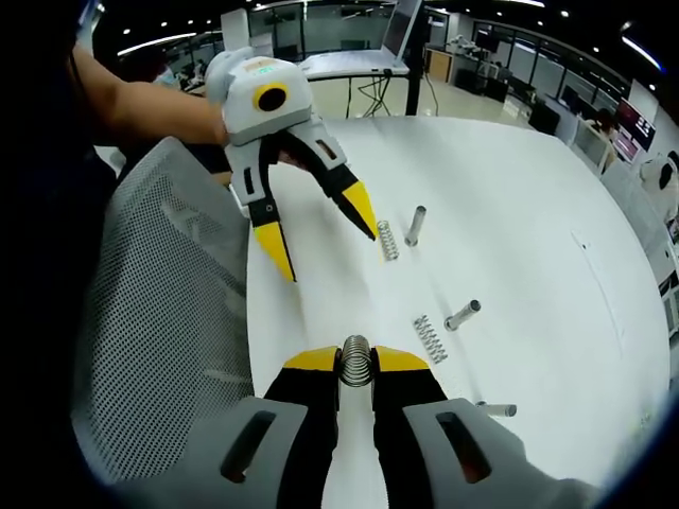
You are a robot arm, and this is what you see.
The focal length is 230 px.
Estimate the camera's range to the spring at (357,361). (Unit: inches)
Around 4.3 inches

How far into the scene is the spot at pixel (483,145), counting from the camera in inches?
Around 17.3 inches

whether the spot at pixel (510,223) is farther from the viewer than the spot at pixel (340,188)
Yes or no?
Yes

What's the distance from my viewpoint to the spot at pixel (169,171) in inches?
Around 7.4 inches

